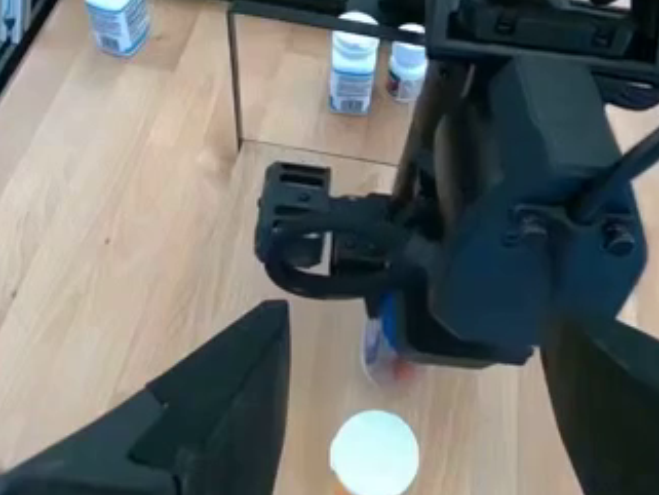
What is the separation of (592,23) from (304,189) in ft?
0.538

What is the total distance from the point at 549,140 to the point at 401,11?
519mm

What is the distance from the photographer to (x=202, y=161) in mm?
578

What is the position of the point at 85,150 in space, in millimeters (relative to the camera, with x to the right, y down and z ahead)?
(-210, -84, 578)

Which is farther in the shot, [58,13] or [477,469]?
[58,13]

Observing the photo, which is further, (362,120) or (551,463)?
(362,120)

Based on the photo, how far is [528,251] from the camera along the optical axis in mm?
191

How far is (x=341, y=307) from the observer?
1.540 feet

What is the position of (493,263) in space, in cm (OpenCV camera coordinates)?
(4.9, 0.5, 19.6)

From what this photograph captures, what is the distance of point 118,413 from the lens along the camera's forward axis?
69 millimetres

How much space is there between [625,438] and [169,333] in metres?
0.446

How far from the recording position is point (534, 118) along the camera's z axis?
181mm

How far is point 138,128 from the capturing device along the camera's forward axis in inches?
23.32

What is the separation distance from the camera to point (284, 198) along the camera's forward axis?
32.3 centimetres

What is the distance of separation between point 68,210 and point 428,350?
1.218ft

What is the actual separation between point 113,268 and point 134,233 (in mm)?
34

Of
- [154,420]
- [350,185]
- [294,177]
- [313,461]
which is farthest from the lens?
[350,185]

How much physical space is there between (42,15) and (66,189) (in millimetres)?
219

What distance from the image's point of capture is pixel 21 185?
21.91 inches

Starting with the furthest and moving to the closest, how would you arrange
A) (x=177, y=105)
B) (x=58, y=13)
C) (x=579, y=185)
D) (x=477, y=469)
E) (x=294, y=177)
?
1. (x=58, y=13)
2. (x=177, y=105)
3. (x=477, y=469)
4. (x=294, y=177)
5. (x=579, y=185)

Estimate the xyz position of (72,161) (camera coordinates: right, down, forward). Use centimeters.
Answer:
(-21.8, -7.4, 57.2)

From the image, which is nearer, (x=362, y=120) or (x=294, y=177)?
(x=294, y=177)

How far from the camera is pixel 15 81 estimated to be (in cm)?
61.5
